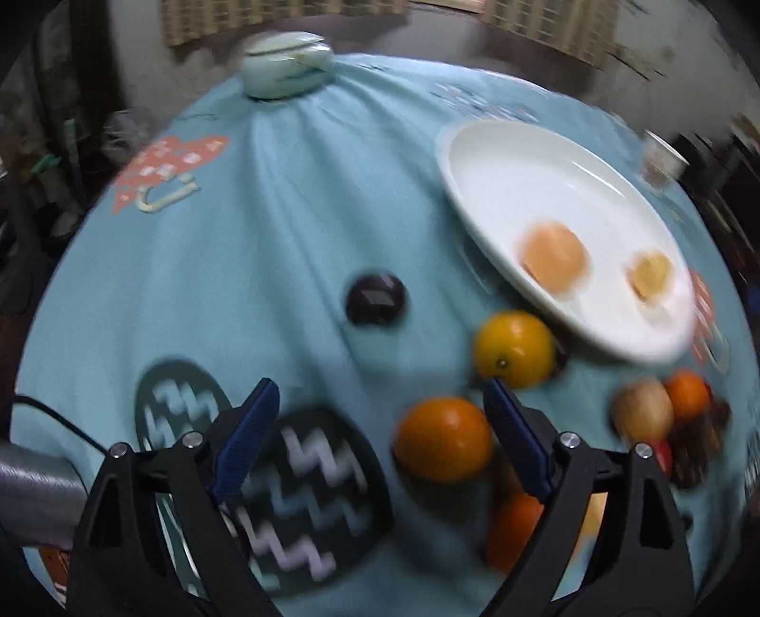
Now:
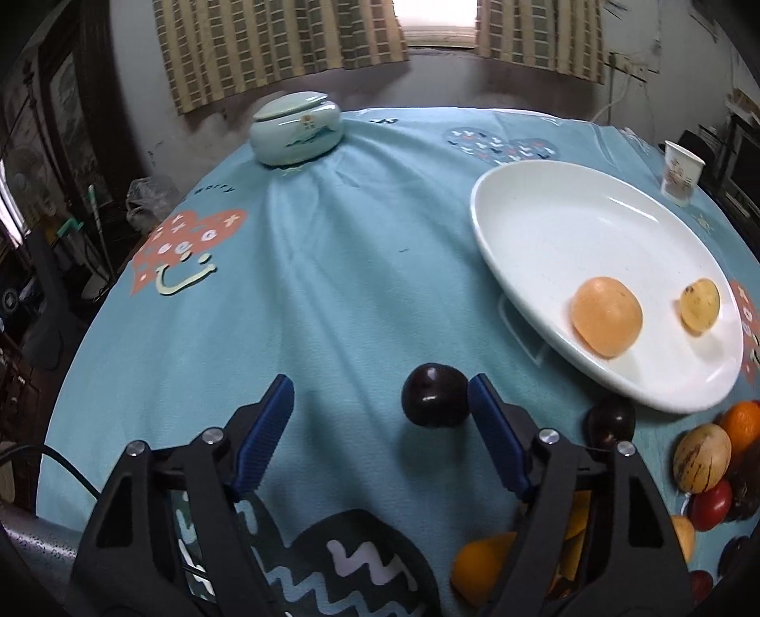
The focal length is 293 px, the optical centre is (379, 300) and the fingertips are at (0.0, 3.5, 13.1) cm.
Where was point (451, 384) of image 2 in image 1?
[395, 292]
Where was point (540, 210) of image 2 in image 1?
[510, 165]
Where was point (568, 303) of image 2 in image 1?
[522, 243]
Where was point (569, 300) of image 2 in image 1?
[523, 240]
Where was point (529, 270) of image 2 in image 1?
[491, 212]
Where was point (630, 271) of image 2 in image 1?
[588, 232]
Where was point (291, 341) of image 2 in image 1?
[266, 252]
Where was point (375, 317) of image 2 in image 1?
[345, 236]
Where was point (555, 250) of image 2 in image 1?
[517, 201]
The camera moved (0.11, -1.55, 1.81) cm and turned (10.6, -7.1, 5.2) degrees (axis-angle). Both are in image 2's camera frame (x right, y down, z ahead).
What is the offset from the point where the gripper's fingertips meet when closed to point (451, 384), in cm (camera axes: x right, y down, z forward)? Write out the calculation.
Match in image 1: (395, 292)
Lens distortion: too large to triangulate
Depth by eye ≈ 11.8 cm
Right of the camera ≈ 3.1 cm
Down from the camera ≈ 3.6 cm
From the fingertips = (right, down, depth) - fingertips = (3.1, 3.6, 11.8) - (0.0, 3.5, 13.1) = (3.1, 0.1, -1.3) cm
Between the fingers? maybe
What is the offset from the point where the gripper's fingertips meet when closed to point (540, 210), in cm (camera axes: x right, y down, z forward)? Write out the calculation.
Match in image 1: (510, 165)
Lens distortion: too large to triangulate
Depth by eye ≈ 21.7 cm
Right of the camera ≈ 13.9 cm
Down from the camera ≈ -7.9 cm
From the fingertips = (right, down, depth) - fingertips = (13.9, -7.9, 21.7) - (0.0, 3.5, 13.1) = (13.9, -11.4, 8.6) cm
Between the fingers? no
